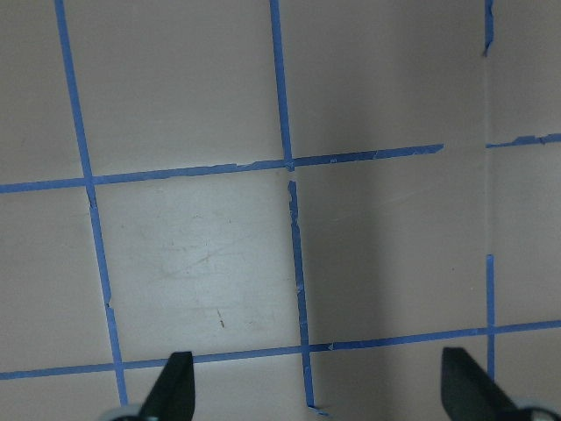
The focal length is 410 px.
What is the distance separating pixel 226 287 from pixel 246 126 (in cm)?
20.0

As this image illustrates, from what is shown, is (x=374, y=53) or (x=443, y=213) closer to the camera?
(x=374, y=53)

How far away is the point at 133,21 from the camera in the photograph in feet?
1.509

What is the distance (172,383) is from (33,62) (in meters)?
0.481

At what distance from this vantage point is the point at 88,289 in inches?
20.02

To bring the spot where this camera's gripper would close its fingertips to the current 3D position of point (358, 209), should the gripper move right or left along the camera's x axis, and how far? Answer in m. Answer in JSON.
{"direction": "right", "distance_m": 0.080}

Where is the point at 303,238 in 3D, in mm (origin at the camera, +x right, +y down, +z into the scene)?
(26, 32, 504)

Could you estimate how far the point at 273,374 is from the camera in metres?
0.532

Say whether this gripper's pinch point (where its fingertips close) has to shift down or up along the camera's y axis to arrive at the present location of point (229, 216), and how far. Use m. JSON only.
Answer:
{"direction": "up", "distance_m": 0.053}

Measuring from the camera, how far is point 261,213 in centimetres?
49.8

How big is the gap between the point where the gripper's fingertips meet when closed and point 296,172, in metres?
0.347

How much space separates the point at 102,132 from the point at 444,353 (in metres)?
0.454

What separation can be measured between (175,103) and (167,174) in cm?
8.5

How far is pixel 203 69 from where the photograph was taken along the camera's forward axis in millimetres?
470

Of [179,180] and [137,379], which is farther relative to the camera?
[137,379]

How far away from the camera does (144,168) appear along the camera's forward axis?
1.596 feet

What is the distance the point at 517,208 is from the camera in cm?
50.5

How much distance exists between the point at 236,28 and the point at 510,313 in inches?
19.36

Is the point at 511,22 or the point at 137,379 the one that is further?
the point at 137,379

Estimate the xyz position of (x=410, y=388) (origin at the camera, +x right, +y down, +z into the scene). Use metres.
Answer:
(0.170, 0.234, 0.540)

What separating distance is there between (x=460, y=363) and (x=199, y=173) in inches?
15.84

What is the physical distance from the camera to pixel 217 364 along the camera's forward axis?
1.733 ft

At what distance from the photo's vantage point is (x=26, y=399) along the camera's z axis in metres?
0.530

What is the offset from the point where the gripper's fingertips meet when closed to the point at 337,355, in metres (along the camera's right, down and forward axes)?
(0.059, 0.129, 0.369)

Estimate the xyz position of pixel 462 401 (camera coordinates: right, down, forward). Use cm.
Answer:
(5.6, 6.0, 12.8)
